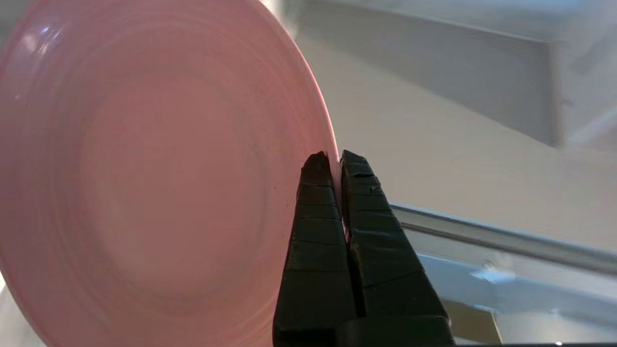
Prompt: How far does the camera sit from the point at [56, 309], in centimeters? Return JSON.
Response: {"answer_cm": 17.9}

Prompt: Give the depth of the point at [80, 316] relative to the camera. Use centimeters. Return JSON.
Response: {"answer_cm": 18.3}

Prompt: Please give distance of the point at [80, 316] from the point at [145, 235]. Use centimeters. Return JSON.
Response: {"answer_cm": 5.7}

